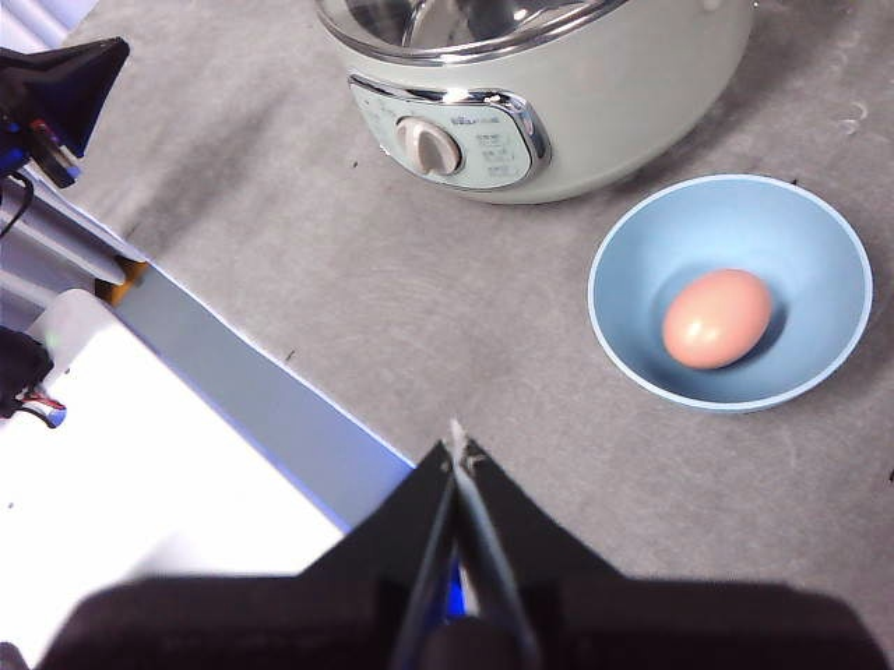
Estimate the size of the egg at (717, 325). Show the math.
True size ≈ 4.9 cm
Edges: (717, 270), (717, 367)
Apparent size = 367 - 270 = 97 px
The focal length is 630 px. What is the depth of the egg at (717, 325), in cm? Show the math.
Depth = focal length × true size / apparent size = 630 × 4.9 / 97 = 31.8 cm
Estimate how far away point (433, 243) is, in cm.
43.0
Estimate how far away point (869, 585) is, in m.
0.275
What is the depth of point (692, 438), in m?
0.324
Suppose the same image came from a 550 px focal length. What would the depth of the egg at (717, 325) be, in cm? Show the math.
Depth = focal length × true size / apparent size = 550 × 4.9 / 97 = 27.8 cm
